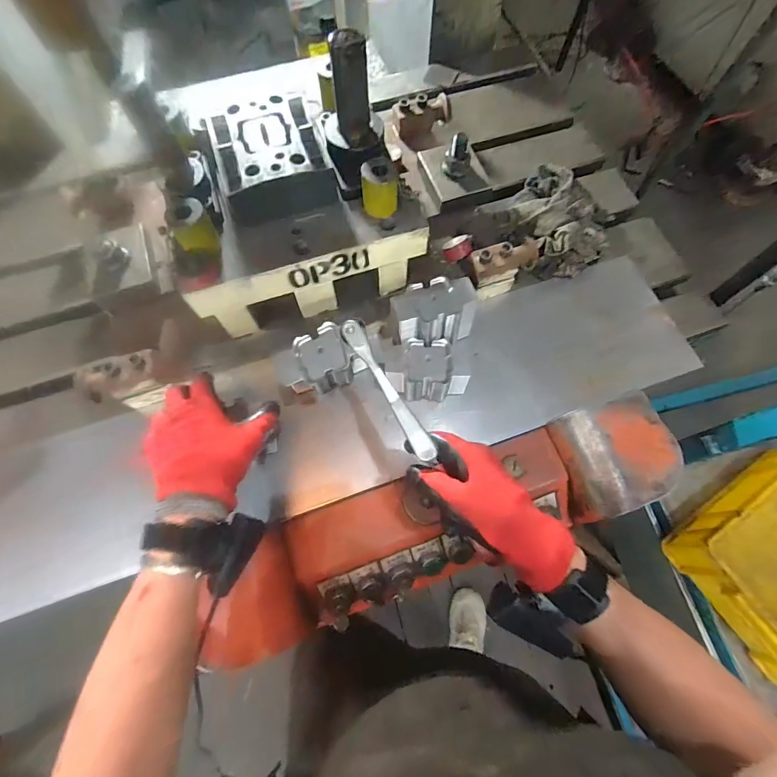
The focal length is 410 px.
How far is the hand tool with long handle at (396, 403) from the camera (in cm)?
39.3
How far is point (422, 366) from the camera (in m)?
0.500
